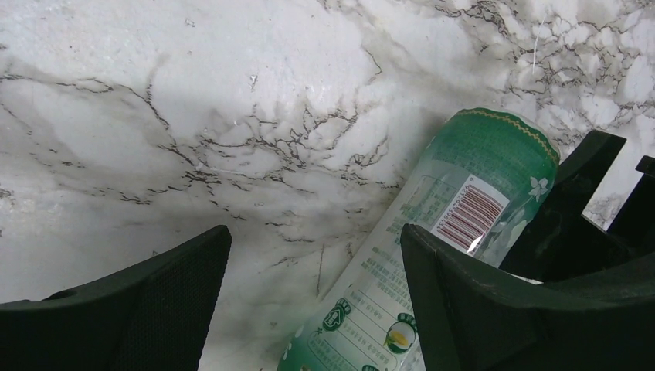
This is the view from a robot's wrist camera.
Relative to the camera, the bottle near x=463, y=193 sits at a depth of 16 cm.
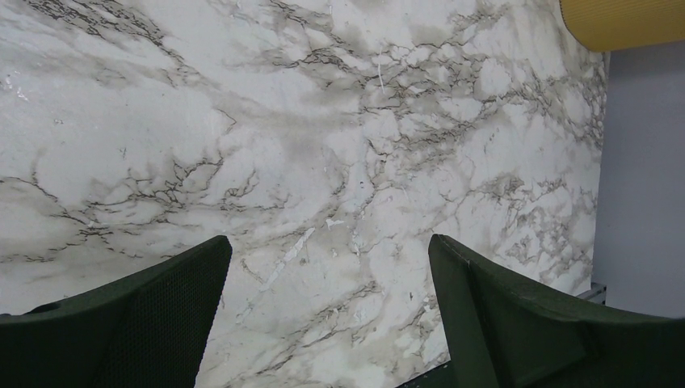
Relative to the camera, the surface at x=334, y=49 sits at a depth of 28 cm.
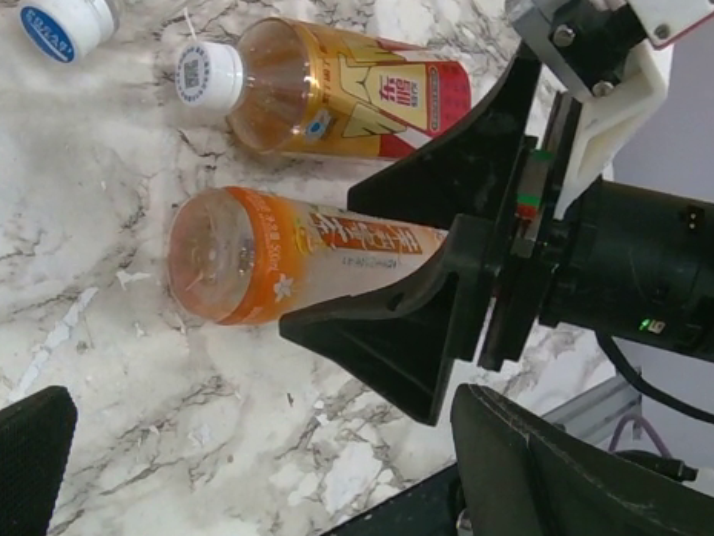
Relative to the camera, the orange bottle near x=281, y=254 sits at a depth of 30 cm.
